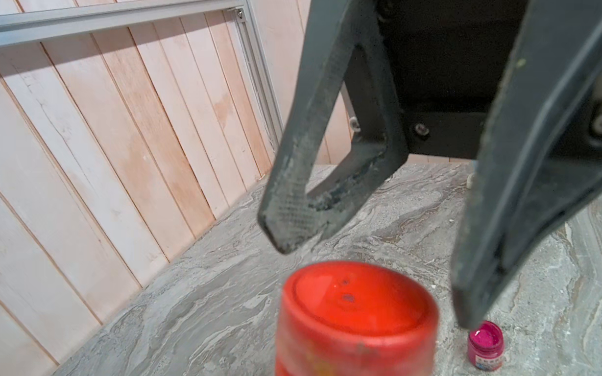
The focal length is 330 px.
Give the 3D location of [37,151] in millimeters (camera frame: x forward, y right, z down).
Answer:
(473, -338, -43)

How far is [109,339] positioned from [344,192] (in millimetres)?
505

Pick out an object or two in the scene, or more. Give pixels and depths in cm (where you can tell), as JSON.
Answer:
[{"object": "red lid", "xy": [358, 308]}, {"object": "open magenta jar", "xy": [485, 345], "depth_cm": 29.4}]

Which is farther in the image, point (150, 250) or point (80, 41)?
point (150, 250)

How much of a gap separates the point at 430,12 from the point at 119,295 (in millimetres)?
596

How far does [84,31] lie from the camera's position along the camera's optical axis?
0.488 meters

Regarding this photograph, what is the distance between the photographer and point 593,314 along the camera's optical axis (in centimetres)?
30.3

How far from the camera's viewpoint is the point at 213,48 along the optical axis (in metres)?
0.708

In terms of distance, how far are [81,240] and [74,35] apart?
0.271m

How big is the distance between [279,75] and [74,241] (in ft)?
1.682

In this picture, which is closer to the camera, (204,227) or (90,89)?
(90,89)

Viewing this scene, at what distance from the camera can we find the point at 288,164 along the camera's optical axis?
3.51 inches

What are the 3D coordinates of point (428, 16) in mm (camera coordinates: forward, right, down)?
(99, 39, -49)

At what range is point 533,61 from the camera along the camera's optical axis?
0.191 ft

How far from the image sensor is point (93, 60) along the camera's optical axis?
20.84 inches

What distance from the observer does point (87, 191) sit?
51.8cm

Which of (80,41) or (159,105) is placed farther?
(159,105)

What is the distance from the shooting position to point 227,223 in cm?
67.3
